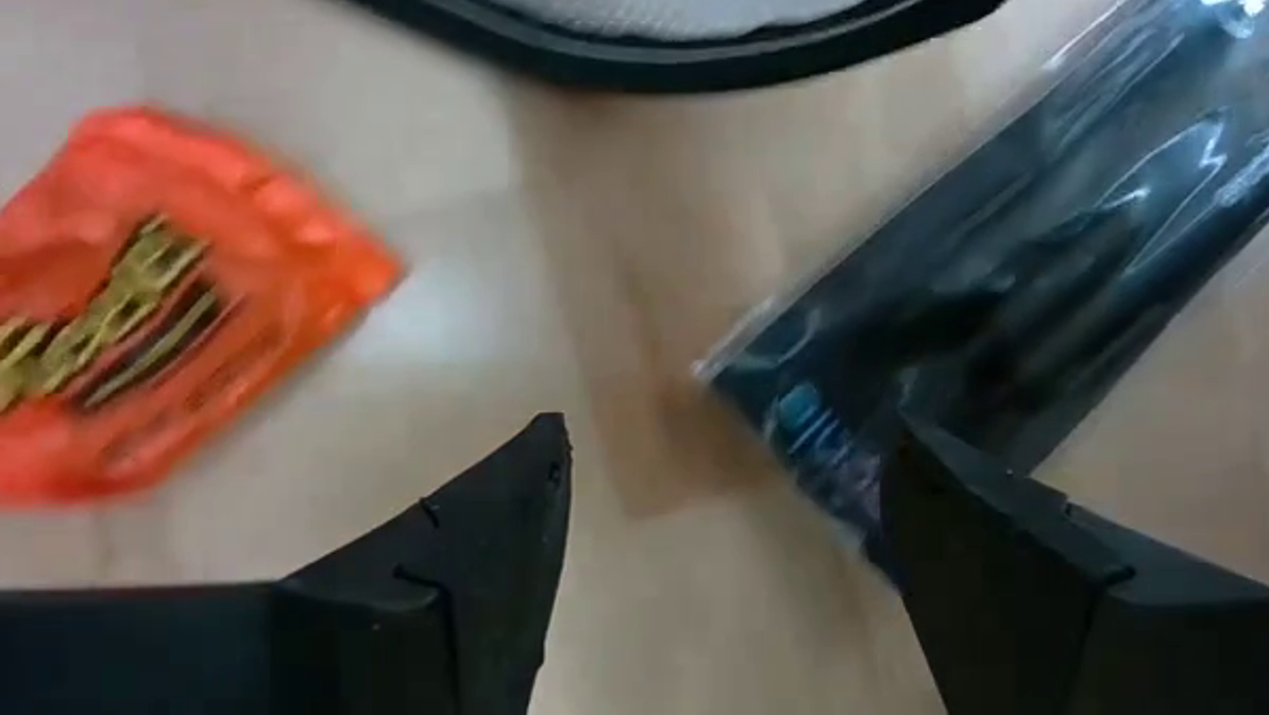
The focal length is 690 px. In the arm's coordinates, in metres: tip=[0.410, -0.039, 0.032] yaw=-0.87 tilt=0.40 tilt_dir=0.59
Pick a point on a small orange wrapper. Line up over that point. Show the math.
Small orange wrapper: at (159, 322)
Where the gripper would land: (714, 431)
Error right in the image ≈ -0.098 m
Error up in the image ≈ 0.020 m
Image right, in the arm's axes = (cos(yaw), sin(yaw)) = (cos(-0.87), sin(-0.87)) = (0.645, -0.764)
Image up, in the arm's axes = (-sin(yaw), cos(yaw)) = (0.764, 0.645)
Move = error right × image right + error up × image up = -0.098 × (0.645, -0.764) + 0.020 × (0.764, 0.645) = (-0.048, 0.088) m
Target = tip + move = (0.410, -0.039) + (-0.048, 0.088) = (0.362, 0.049) m
Distance to move = √((-0.048)² + 0.088²) = 0.100 m
Lined up before moving (within 0.02 m)? 0.100 ≥ 0.02, so no
